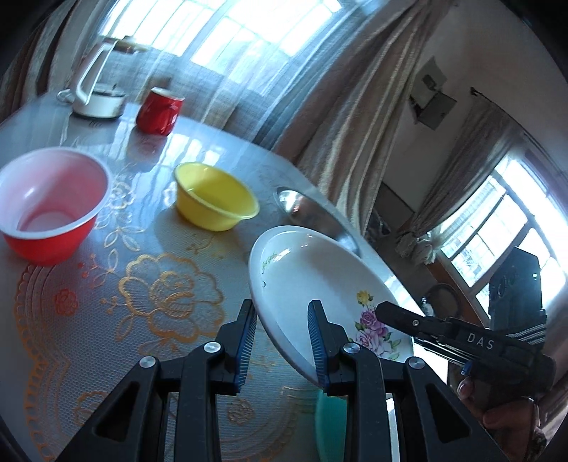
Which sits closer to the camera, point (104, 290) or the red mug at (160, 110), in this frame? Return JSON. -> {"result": "point (104, 290)"}
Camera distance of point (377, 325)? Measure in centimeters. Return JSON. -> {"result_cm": 16.5}
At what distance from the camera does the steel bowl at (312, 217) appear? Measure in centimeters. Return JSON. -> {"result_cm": 39.5}
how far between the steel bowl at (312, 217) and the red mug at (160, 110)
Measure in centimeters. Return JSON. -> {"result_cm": 36.5}
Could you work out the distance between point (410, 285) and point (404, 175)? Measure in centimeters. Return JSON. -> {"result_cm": 119.1}
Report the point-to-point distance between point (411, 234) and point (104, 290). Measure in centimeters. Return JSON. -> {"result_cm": 230.5}
